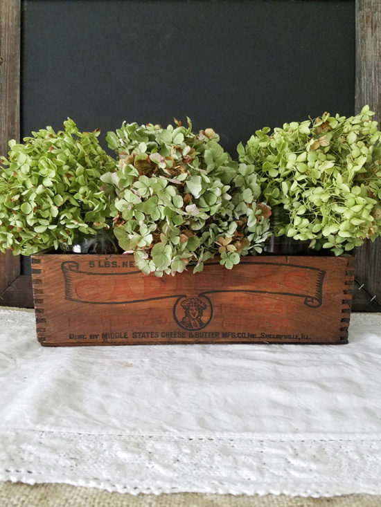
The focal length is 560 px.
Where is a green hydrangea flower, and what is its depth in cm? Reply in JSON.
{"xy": [181, 199], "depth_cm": 47.5}
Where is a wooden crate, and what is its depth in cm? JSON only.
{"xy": [190, 300], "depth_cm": 54.0}
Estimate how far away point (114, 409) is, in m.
0.429
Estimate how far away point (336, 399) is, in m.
0.445
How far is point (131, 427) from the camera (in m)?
0.407
